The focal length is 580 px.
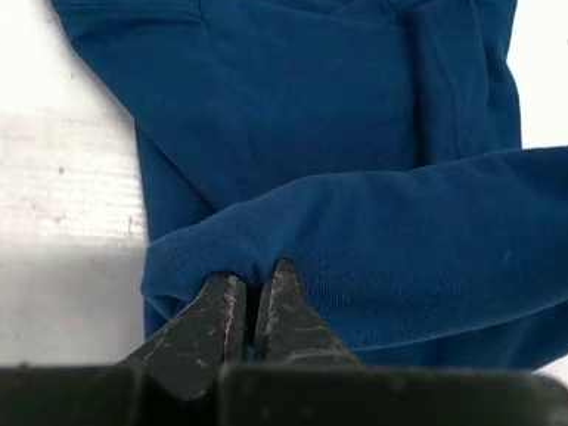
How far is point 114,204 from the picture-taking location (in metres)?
0.255

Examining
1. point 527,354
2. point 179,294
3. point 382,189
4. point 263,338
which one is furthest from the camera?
point 527,354

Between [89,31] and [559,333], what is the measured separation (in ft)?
0.764

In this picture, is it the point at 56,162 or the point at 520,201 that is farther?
the point at 56,162

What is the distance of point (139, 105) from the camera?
0.822 feet

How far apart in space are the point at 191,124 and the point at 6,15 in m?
0.092

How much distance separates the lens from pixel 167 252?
150mm

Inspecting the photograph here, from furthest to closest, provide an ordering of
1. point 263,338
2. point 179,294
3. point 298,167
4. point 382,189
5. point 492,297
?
point 298,167
point 382,189
point 492,297
point 179,294
point 263,338

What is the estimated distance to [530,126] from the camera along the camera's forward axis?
328mm

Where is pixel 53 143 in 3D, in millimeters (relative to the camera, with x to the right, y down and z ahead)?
(-99, -30, 249)

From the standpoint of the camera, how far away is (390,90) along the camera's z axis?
0.289 metres

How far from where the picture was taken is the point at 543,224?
0.599 feet

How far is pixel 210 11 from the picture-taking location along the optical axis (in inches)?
10.38

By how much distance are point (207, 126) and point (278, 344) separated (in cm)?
18.1

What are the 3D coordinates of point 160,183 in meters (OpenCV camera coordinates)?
(-0.054, -0.013, 0.255)

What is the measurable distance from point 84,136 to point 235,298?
169 mm

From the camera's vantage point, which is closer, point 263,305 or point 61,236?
point 263,305

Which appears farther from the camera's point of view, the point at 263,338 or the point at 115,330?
the point at 115,330

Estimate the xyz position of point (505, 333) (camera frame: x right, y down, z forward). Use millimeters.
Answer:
(90, 49, 236)

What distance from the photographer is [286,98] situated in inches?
10.80

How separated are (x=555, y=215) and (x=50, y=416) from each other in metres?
0.180

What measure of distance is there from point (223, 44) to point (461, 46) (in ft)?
0.399

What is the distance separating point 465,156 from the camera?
289 millimetres
